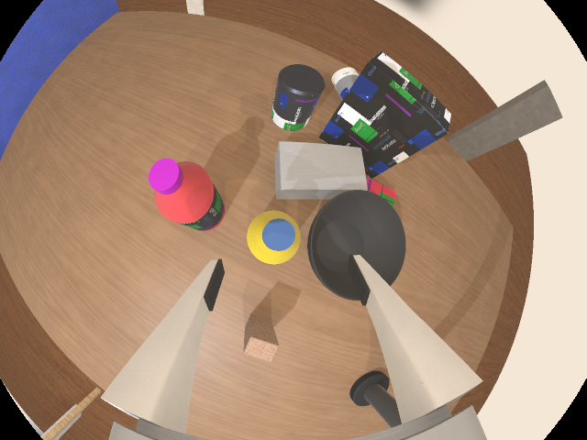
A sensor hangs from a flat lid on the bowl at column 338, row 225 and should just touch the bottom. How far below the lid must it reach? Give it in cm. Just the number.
8
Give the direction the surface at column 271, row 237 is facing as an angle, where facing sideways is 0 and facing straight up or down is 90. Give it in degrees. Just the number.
90
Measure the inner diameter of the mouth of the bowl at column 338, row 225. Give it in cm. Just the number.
15
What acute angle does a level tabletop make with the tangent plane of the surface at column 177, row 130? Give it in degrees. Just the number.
0
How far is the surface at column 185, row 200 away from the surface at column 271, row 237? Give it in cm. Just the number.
9
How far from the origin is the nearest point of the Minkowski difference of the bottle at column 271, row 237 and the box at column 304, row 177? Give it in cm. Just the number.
4
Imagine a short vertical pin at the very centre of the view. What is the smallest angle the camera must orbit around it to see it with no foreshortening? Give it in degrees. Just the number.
76
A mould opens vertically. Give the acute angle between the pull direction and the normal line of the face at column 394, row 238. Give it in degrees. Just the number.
79
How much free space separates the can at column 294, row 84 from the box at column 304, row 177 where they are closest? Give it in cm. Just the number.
6
